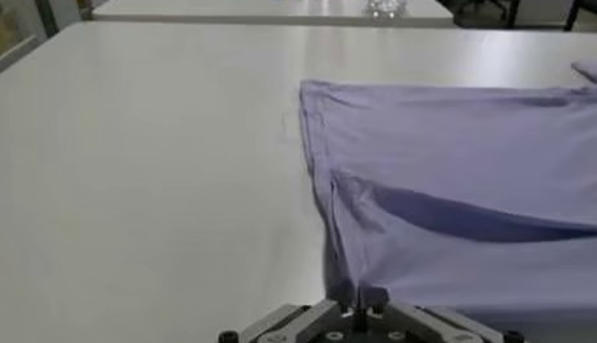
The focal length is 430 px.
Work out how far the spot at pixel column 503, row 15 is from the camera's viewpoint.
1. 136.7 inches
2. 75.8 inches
1.
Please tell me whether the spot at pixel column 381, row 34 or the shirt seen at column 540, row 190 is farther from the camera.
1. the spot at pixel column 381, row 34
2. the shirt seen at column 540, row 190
1.
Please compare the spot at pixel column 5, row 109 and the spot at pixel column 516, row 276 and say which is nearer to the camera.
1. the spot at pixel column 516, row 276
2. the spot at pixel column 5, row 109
1.
